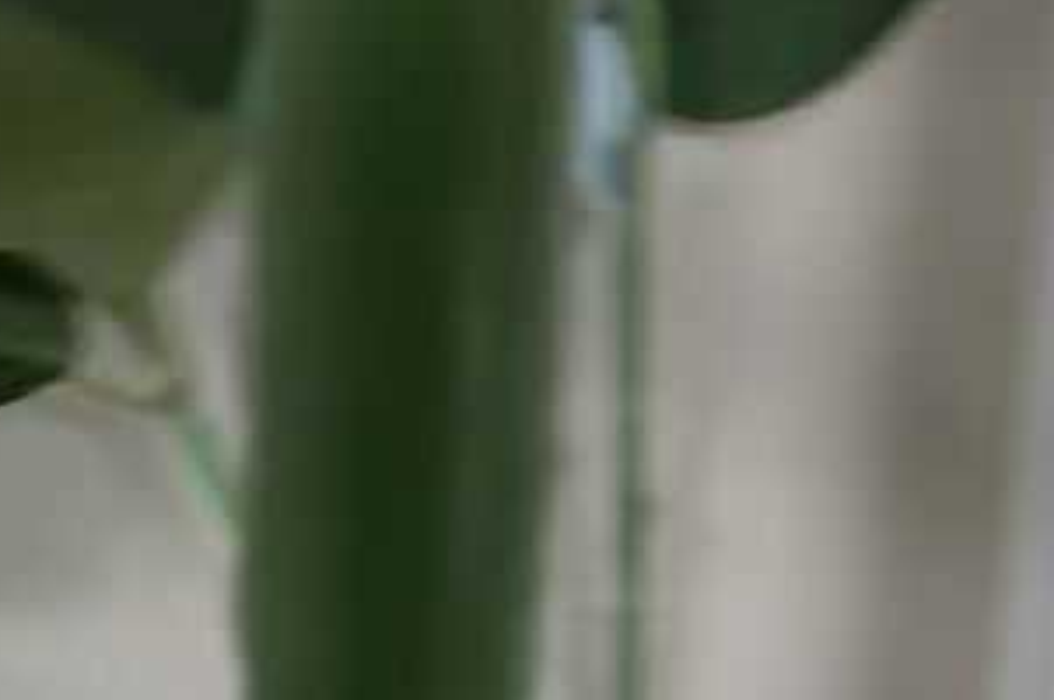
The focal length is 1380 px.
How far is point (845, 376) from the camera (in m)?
0.237
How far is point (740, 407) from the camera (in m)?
0.239
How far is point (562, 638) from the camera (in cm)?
24.5
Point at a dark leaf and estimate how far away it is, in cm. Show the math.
Location: (765, 19)
Edges: (667, 29), (908, 9)
Size in the image = √((908 - 667)² + (29 - 9)²) = 242 px
Real size ≈ 4.0 cm
Distance from the camera = focal length × real size / size in the image = 1380 × 4.0 / 242 = 22.8 cm
